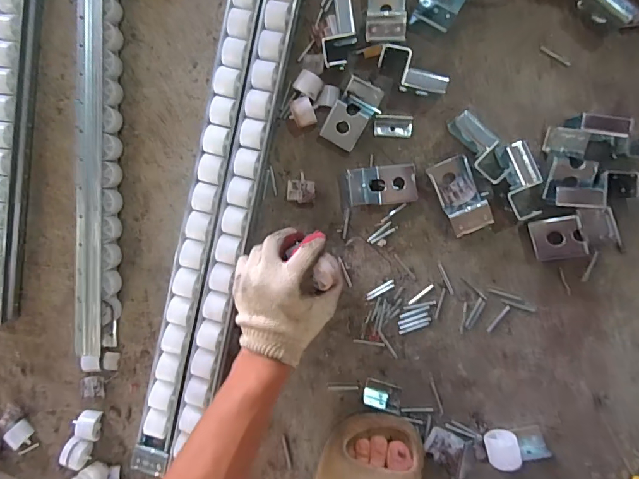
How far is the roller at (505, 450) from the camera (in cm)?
46.9
